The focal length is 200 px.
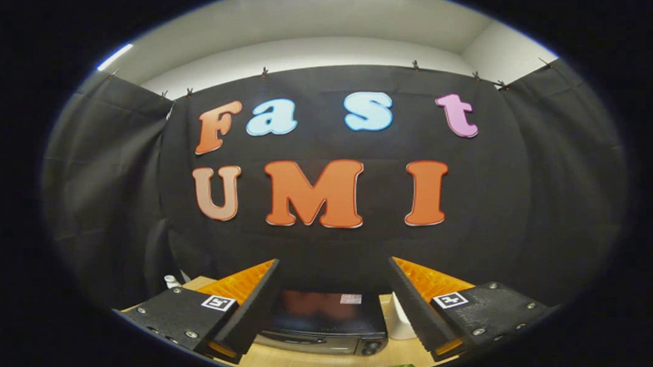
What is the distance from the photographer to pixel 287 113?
0.68 metres

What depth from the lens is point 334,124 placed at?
647mm

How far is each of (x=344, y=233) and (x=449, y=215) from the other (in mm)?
355

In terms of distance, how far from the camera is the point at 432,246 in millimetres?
573

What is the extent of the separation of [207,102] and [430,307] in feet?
3.43

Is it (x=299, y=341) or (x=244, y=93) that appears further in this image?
(x=244, y=93)

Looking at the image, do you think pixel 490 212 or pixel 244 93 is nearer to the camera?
pixel 490 212

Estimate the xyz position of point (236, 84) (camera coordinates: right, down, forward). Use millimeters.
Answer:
(-403, -505, 737)

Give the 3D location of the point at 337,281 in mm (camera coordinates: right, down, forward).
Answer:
(34, 380, 611)

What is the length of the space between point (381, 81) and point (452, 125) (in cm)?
31.7

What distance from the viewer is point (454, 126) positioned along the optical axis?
592 millimetres

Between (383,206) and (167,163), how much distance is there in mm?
1012

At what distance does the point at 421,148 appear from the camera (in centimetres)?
60.1

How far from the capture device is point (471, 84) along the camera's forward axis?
0.59 metres

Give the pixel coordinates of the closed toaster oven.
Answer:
[323, 325]

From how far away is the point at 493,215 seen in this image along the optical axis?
546 mm

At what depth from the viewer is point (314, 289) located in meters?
0.62
